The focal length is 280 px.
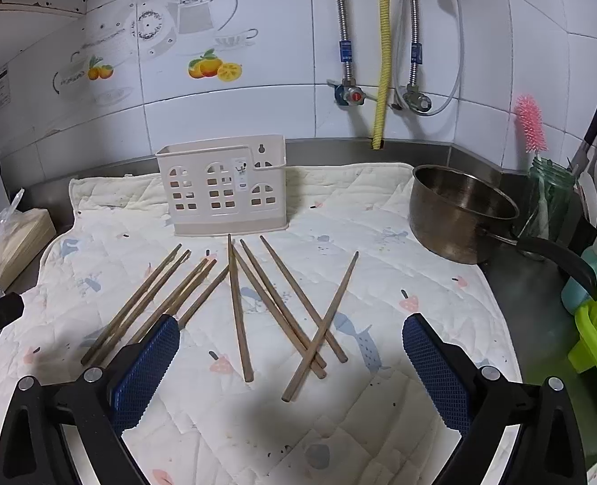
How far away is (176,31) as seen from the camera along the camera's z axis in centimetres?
35.5

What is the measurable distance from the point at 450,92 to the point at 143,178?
660 millimetres

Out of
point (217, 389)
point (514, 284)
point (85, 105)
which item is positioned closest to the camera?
point (217, 389)

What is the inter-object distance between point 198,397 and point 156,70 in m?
0.525

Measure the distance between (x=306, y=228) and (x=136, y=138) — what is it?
1.264 ft

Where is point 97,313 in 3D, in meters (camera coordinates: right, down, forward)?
(-0.258, 0.093, 0.279)

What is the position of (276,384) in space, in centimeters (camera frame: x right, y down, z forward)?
(-1.9, 12.6, 22.2)

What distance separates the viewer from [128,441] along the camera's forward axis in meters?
0.155

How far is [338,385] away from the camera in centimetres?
21.9

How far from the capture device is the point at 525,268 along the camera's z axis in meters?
0.348

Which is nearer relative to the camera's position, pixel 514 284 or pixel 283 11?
pixel 514 284

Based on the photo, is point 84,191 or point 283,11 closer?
point 283,11

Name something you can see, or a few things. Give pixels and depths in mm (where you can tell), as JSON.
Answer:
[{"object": "pink brush", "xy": [531, 126]}, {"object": "holder", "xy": [222, 183], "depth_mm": 384}, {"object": "steel saucepan", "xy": [463, 212], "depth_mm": 308}]

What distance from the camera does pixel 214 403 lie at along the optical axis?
0.202 meters

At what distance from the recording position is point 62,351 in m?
0.220

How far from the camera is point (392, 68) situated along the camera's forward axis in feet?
1.386

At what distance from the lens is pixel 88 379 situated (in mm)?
57

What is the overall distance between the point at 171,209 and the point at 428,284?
39.2 centimetres
